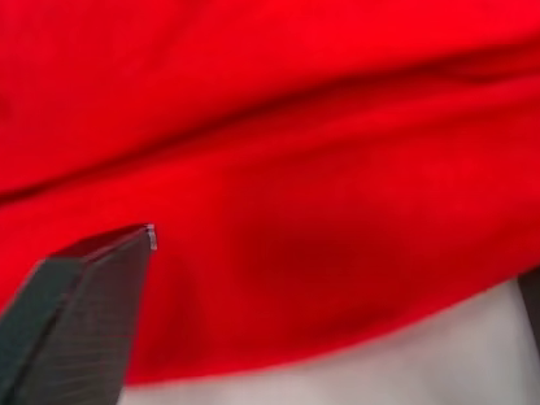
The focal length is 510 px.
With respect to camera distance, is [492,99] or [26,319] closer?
[26,319]

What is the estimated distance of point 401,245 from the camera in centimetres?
9.7

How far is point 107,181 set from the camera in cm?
12.8

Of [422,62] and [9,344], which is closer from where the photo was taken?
[9,344]

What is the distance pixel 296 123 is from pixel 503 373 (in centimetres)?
6.3

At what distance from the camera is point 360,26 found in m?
0.107

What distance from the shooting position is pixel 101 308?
0.079m

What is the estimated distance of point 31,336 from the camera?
63 millimetres

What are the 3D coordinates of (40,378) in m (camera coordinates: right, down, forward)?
(-0.027, 0.021, 0.063)

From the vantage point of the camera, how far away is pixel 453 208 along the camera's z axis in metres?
0.095

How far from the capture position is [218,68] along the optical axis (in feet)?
0.391

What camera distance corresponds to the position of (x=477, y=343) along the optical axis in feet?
0.302

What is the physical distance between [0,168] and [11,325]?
3.47 inches

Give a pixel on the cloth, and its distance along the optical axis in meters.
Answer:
[318, 136], 0.106 meters

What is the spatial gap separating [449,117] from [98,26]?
104 mm

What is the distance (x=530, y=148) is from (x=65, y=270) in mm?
84

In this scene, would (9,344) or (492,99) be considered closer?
(9,344)

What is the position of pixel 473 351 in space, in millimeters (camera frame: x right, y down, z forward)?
(38, 28, 92)
